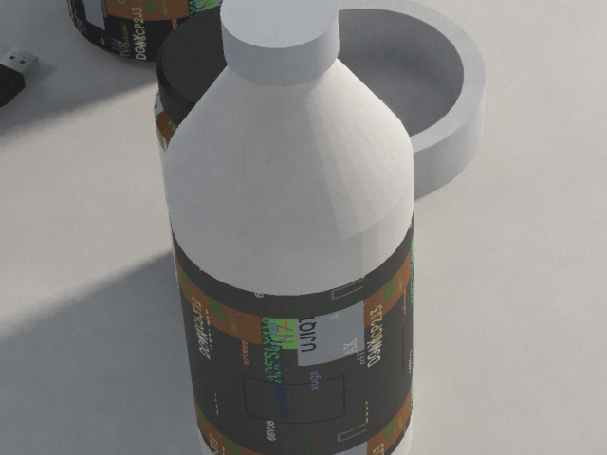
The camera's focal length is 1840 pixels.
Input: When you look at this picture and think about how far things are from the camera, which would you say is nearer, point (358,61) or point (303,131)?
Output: point (303,131)
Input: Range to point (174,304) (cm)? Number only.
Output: 63.5
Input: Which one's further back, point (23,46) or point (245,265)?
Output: point (23,46)
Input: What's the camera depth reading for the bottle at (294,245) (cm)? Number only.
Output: 48.2
